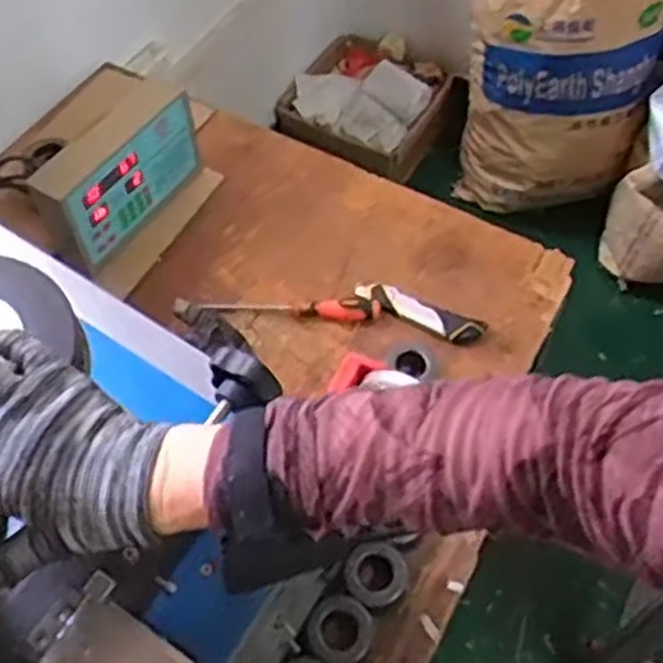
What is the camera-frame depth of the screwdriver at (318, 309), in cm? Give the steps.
Opposite edges: (201, 309), (380, 309)
True size across the view ≈ 21.9 cm
Size in the image = 380 - 201 = 179 px
Focal length ≈ 850 px
Distance = focal length · true size / size in the image = 850 · 21.9 / 179 = 104.0 cm
